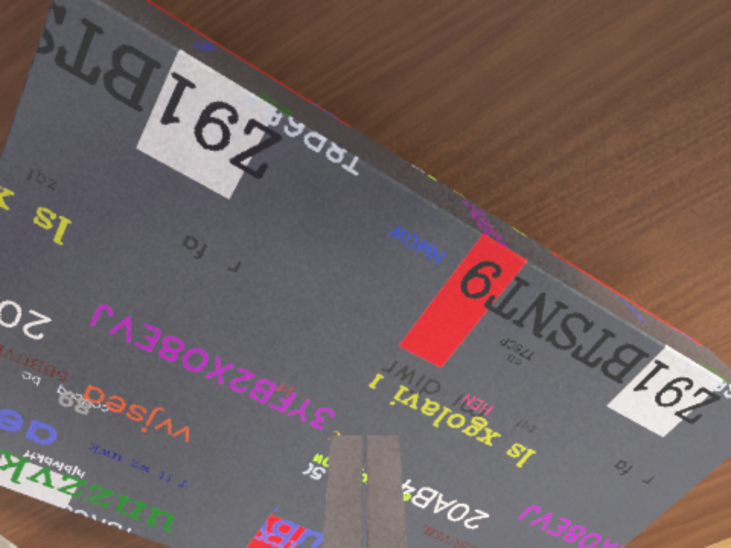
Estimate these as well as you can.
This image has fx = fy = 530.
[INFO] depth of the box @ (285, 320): 6.3 inches.
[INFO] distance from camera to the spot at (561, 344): 6.5 inches.
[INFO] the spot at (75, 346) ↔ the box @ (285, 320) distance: 2.5 inches.
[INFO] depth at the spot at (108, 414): 6.8 inches.
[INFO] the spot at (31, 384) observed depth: 6.6 inches.
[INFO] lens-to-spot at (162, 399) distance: 6.7 inches.
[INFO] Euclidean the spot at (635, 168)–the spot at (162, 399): 6.9 inches.
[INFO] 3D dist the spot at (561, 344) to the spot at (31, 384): 6.5 inches.
